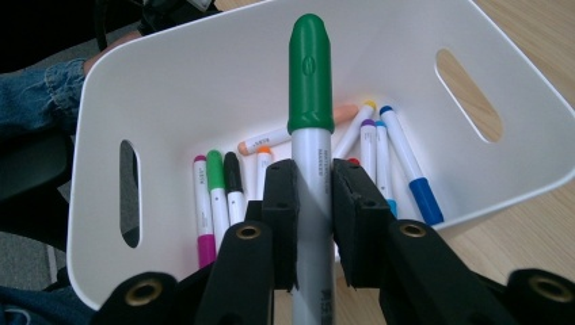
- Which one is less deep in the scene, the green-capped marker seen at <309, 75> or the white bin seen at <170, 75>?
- the green-capped marker
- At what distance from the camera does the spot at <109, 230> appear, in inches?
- 7.0in
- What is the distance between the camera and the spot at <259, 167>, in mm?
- 304mm
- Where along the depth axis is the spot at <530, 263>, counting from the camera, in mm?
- 246mm
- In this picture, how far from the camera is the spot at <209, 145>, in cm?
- 31.5cm
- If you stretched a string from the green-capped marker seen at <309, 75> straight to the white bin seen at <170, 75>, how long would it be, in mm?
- 175mm
